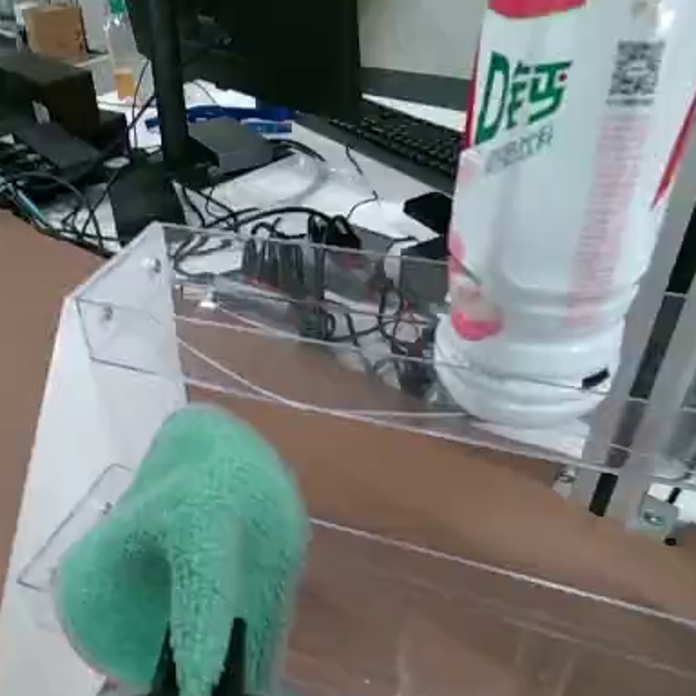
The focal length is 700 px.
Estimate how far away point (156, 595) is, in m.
0.152
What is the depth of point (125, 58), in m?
1.253
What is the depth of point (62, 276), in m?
0.750
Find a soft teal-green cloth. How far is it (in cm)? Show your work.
Pixel: (198, 550)
Endpoints: (116, 504), (284, 631)
Apparent size = √((284 − 116)² + (631 − 504)²) = 211 px
True size ≈ 4.7 cm
Depth = focal length × true size / apparent size = 700 × 4.7 / 211 = 15.6 cm
